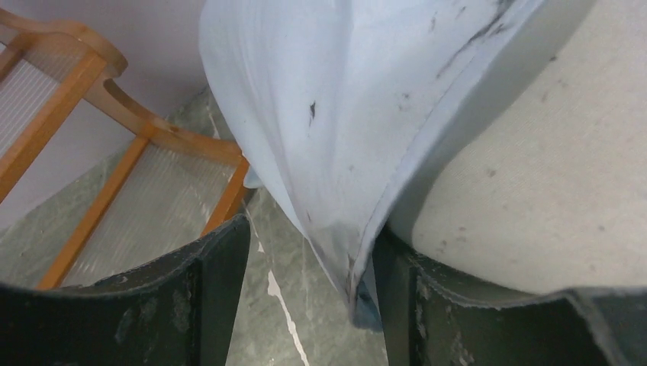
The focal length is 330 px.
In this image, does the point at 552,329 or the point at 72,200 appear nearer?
the point at 552,329

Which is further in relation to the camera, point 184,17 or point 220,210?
point 184,17

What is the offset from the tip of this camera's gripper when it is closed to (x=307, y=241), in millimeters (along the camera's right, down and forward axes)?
(-7, 30, 127)

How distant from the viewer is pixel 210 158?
1.153 ft

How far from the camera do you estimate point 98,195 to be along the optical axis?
1.232 feet

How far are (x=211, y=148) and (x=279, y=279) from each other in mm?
144

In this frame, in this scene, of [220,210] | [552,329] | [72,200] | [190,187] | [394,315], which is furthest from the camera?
[72,200]

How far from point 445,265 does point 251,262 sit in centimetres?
22.2

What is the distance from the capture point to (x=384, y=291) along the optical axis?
0.365 ft

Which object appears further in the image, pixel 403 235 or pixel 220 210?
pixel 220 210

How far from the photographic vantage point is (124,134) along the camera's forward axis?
423 mm

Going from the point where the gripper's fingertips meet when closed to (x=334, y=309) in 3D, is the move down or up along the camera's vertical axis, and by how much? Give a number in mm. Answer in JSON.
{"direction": "down", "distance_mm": 75}

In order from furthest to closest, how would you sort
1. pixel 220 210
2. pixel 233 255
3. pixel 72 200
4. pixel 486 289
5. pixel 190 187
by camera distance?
pixel 72 200 → pixel 190 187 → pixel 220 210 → pixel 233 255 → pixel 486 289

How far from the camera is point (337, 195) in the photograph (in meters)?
0.117

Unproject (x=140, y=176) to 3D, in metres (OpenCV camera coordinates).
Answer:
(-0.213, -0.010, 0.383)

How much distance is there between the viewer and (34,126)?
0.659 ft

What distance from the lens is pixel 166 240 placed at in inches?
13.02

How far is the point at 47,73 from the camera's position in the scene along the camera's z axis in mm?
262

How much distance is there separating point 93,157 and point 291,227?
1.048 ft

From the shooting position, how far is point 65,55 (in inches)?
9.08

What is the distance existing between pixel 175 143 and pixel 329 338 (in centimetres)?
26.0

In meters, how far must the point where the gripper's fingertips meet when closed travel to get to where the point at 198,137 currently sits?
0.223

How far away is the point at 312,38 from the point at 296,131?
34 mm

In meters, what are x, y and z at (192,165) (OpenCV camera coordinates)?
(-0.145, -0.022, 0.366)

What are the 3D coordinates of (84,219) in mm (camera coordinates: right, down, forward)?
(-267, 39, 365)

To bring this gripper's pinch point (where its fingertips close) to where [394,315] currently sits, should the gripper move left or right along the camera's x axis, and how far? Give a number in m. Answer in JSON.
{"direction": "right", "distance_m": 0.027}

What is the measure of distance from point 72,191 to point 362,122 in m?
0.476
